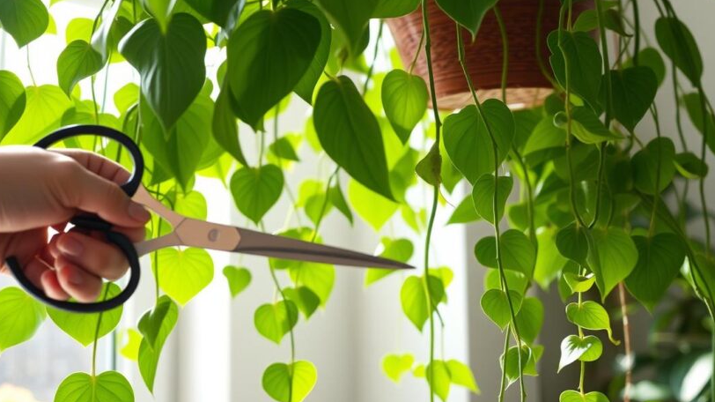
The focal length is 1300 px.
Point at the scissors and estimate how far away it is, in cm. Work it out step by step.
Pixel: (179, 233)
Endpoints: (9, 258), (409, 265)
Size in the image = sqrt((409 - 9)^2 + (265 - 258)^2) = 400 px
Real size ≈ 20.9 cm
Distance = focal length * real size / size in the image = 1300 * 20.9 / 400 = 67.9 cm
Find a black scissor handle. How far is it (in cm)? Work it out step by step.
Pixel: (93, 224)
Endpoints: (81, 310), (106, 126)
Size in the image = sqrt((106 - 81)^2 + (310 - 126)^2) = 186 px
Real size ≈ 9.7 cm
Distance = focal length * real size / size in the image = 1300 * 9.7 / 186 = 67.8 cm
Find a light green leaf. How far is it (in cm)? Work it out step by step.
Pixel: (351, 134)
Endpoints: (326, 82), (388, 198)
Size in the image = sqrt((388 - 326)^2 + (198 - 82)^2) = 132 px
Real size ≈ 5.8 cm
Distance = focal length * real size / size in the image = 1300 * 5.8 / 132 = 57.1 cm
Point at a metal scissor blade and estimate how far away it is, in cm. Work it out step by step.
Pixel: (308, 252)
Endpoints: (239, 241), (413, 266)
Size in the image = sqrt((413 - 239)^2 + (266 - 241)^2) = 176 px
Real size ≈ 9.1 cm
Distance = focal length * real size / size in the image = 1300 * 9.1 / 176 = 67.2 cm
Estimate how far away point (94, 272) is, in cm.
67.4
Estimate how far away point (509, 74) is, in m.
0.78
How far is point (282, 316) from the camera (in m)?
0.82
